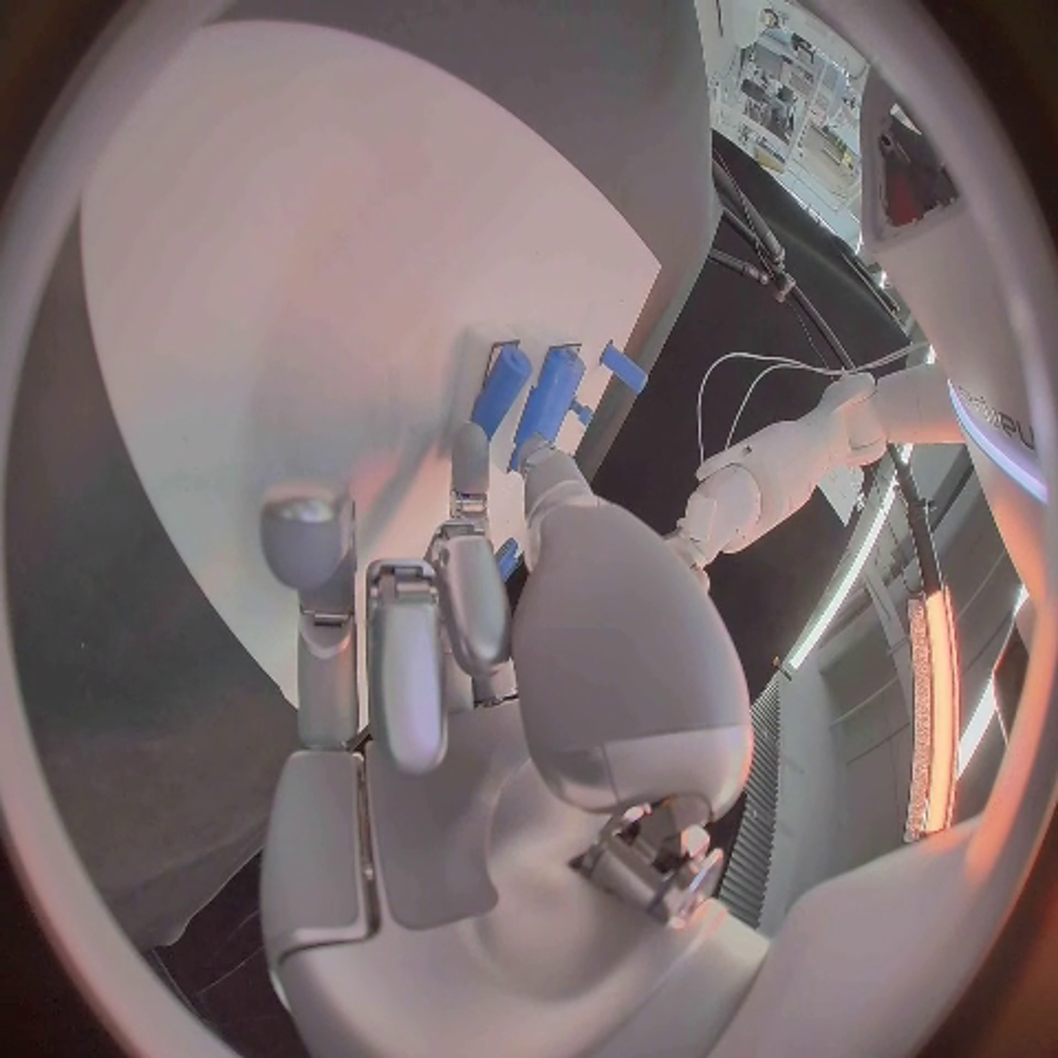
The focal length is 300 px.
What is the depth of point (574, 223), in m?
0.11
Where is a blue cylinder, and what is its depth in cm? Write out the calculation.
Location: (552, 395)
Opposite edges: (526, 401), (563, 415)
Apparent size = sqrt((563 - 526)^2 + (415 - 401)^2) = 40 px
True size ≈ 2.0 cm
Distance from the camera = focal length * true size / apparent size = 300 * 2.0 / 40 = 15.0 cm
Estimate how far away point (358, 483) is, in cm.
10.3
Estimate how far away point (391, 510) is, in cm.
13.1
